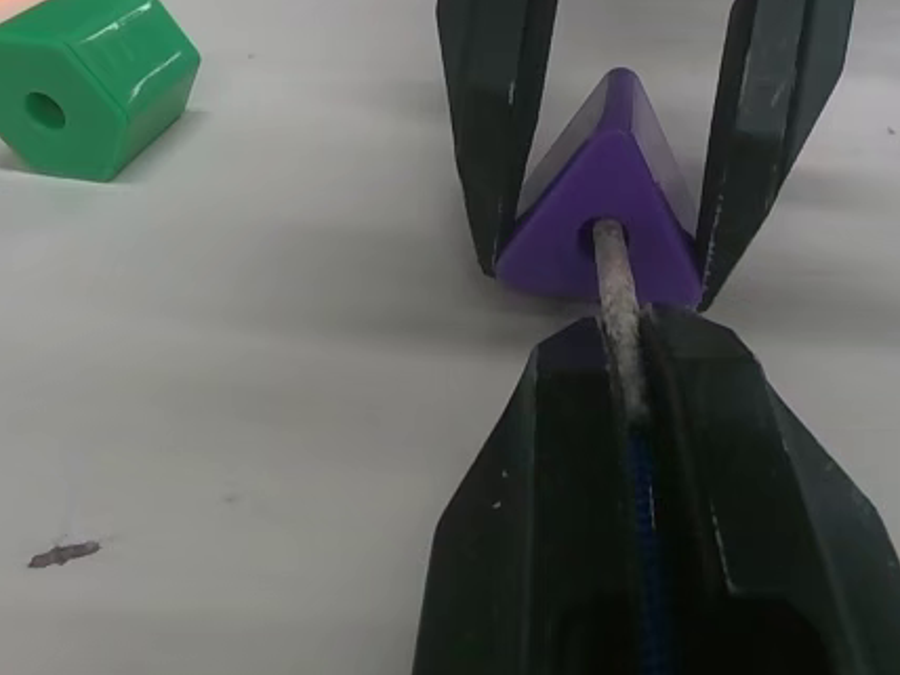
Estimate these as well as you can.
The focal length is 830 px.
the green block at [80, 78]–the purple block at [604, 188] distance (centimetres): 9.8
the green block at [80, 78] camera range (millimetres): 146
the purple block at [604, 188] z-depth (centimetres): 11.6
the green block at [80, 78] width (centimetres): 3.9
